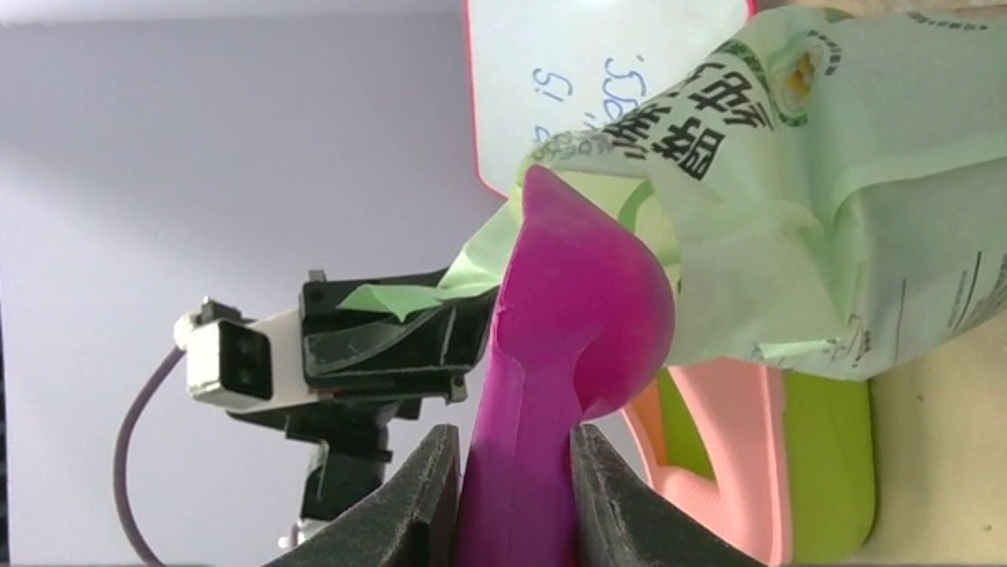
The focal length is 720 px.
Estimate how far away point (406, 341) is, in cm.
39.6
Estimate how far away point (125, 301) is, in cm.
96.9
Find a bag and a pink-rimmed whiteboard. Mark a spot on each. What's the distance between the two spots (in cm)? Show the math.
Bag: pixel (889, 170), depth ~ 23.8 cm
Pink-rimmed whiteboard: pixel (595, 24), depth ~ 65.7 cm
Offset in the image plane ~ 25.1 cm
Depth offset = 65.7 - 23.8 = 41.9 cm
Straight-line distance = sqrt(offset in the image plane**2 + depth offset**2) = sqrt(25.1**2 + 41.9**2) = 48.8 cm
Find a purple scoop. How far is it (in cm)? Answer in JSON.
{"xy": [580, 331], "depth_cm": 17.7}
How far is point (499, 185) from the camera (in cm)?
96.0
